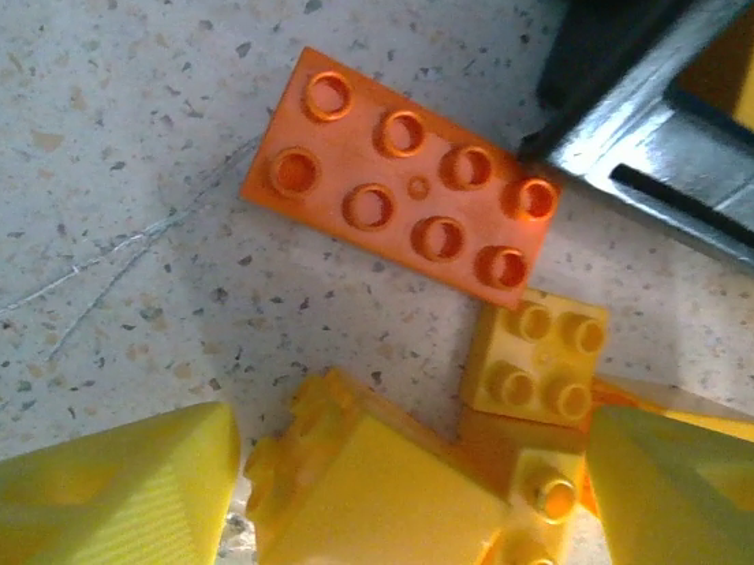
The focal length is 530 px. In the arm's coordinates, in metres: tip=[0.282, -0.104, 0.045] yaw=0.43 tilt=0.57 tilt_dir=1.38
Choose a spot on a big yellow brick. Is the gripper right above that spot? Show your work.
Big yellow brick: pixel (377, 497)
Where the gripper would land: (403, 423)
Offset right in the image ≈ -0.005 m
Offset up in the image ≈ -0.012 m
Image right, in the arm's axes = (cos(yaw), sin(yaw)) = (cos(0.43), sin(0.43)) = (0.909, 0.417)
Image up, in the arm's axes = (-sin(yaw), cos(yaw)) = (-0.417, 0.909)
Move = offset right × image right + offset up × image up = -0.005 × (0.909, 0.417) + (-0.012) × (-0.417, 0.909) = (0.000, -0.013) m
New position = tip + move = (0.282, -0.104) + (0.000, -0.013) = (0.282, -0.117) m
Distance to move = √(0.000² + (-0.013)²) = 0.013 m
Lined up (within 0.02 m)? 0.013 < 0.02, so yes
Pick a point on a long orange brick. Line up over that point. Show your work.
Long orange brick: pixel (402, 183)
Where the gripper would land: (403, 423)
Offset right in the image ≈ 0.003 m
Offset up in the image ≈ 0.045 m
Image right, in the arm's axes = (cos(yaw), sin(yaw)) = (cos(0.43), sin(0.43)) = (0.909, 0.417)
Image up, in the arm's axes = (-sin(yaw), cos(yaw)) = (-0.417, 0.909)
Move = offset right × image right + offset up × image up = 0.003 × (0.909, 0.417) + 0.045 × (-0.417, 0.909) = (-0.016, 0.042) m
New position = tip + move = (0.282, -0.104) + (-0.016, 0.042) = (0.266, -0.062) m
Distance to move = √((-0.016)² + 0.042²) = 0.045 m
Lined up already (within 0.02 m)? 0.045 ≥ 0.02, so no
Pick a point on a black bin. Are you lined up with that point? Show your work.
Black bin: pixel (678, 142)
Where the gripper would land: (403, 423)
Offset right in the image ≈ 0.051 m
Offset up in the image ≈ 0.052 m
Image right, in the arm's axes = (cos(yaw), sin(yaw)) = (cos(0.43), sin(0.43)) = (0.909, 0.417)
Image up, in the arm's axes = (-sin(yaw), cos(yaw)) = (-0.417, 0.909)
Move = offset right × image right + offset up × image up = 0.051 × (0.909, 0.417) + 0.052 × (-0.417, 0.909) = (0.025, 0.069) m
New position = tip + move = (0.282, -0.104) + (0.025, 0.069) = (0.307, -0.035) m
Distance to move = √(0.025² + 0.069²) = 0.073 m
Lined up (within 0.02 m)? 0.073 ≥ 0.02, so no
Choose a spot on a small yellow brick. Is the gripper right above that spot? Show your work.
Small yellow brick: pixel (534, 358)
Where the gripper would land: (403, 423)
Offset right in the image ≈ 0.041 m
Offset up in the image ≈ 0.004 m
Image right, in the arm's axes = (cos(yaw), sin(yaw)) = (cos(0.43), sin(0.43)) = (0.909, 0.417)
Image up, in the arm's axes = (-sin(yaw), cos(yaw)) = (-0.417, 0.909)
Move = offset right × image right + offset up × image up = 0.041 × (0.909, 0.417) + 0.004 × (-0.417, 0.909) = (0.036, 0.021) m
New position = tip + move = (0.282, -0.104) + (0.036, 0.021) = (0.318, -0.083) m
Distance to move = √(0.036² + 0.021²) = 0.042 m
Lined up (within 0.02 m)? 0.042 ≥ 0.02, so no
